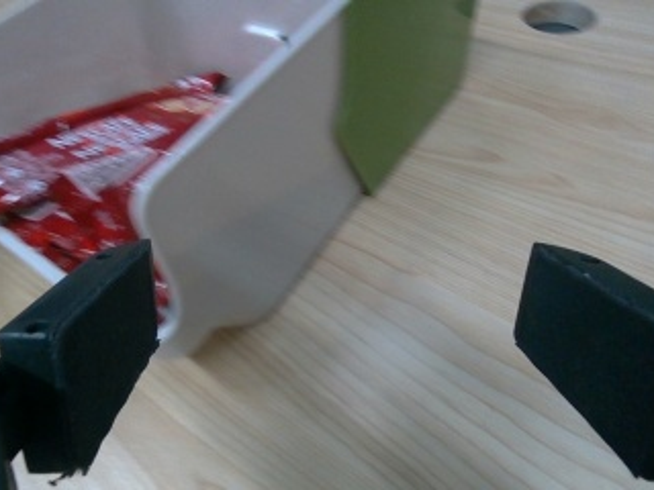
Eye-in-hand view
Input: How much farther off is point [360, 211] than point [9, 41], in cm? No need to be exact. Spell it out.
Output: seven centimetres
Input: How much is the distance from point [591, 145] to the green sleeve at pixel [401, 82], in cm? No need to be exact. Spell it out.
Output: thirteen centimetres
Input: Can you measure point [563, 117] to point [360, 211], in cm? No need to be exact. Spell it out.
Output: fourteen centimetres
